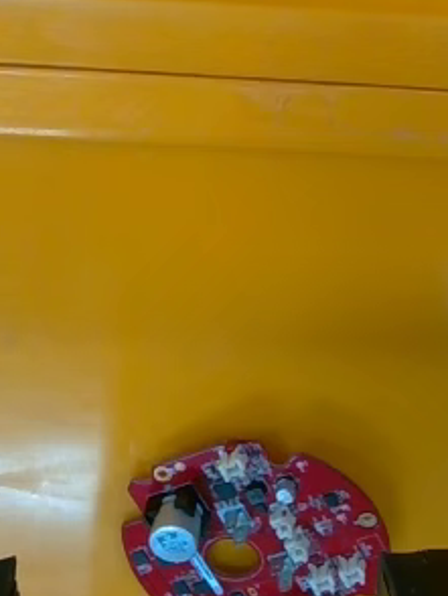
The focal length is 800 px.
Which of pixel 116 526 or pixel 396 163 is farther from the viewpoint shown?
pixel 116 526

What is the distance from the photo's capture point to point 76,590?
0.304 meters

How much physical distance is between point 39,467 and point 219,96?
16.6cm

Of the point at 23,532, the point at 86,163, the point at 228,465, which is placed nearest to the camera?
the point at 86,163

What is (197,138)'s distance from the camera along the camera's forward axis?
16.8 cm

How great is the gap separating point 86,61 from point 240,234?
0.097 m

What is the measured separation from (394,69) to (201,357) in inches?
5.06

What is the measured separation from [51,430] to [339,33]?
0.173m

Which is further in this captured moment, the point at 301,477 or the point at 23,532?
the point at 23,532

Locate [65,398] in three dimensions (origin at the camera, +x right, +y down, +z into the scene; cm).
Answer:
(-5.3, 3.3, 26.9)

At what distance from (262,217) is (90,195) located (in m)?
0.053

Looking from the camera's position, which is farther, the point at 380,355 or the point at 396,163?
the point at 380,355

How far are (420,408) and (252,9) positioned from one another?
16.4 centimetres

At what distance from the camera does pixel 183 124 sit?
16.6 centimetres

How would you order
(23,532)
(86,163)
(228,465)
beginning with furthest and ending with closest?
(23,532)
(228,465)
(86,163)

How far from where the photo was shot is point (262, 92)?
0.164 m

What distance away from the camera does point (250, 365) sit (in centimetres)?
26.6

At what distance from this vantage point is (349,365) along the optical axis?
26.8 cm

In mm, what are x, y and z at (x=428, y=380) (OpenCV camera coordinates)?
(68, 27, 271)

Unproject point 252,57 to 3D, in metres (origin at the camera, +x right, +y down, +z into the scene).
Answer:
(0.006, -0.050, 0.161)

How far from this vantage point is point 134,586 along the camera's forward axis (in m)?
0.304

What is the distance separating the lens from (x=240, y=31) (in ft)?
0.519

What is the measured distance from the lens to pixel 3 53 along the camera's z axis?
0.158 meters
